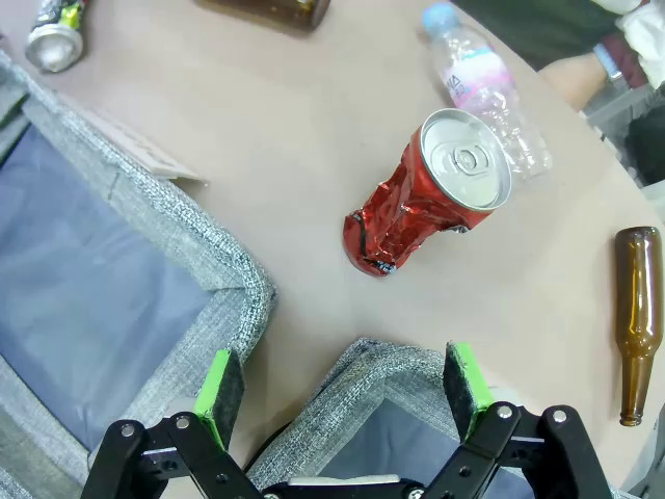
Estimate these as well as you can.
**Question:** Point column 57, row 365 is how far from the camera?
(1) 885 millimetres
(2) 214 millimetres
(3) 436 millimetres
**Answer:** (2)

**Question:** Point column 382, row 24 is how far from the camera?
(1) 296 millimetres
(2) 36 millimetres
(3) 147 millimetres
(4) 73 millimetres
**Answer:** (1)

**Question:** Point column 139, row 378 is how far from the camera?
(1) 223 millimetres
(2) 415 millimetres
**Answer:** (1)

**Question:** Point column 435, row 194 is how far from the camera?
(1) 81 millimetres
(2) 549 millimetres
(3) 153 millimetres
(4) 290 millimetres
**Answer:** (3)

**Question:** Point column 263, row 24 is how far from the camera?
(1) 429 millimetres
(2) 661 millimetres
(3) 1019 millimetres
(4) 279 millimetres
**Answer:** (4)

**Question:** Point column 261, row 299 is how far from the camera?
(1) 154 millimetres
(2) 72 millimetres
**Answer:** (1)

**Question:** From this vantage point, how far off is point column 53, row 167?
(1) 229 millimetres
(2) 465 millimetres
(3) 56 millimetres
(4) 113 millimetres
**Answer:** (1)

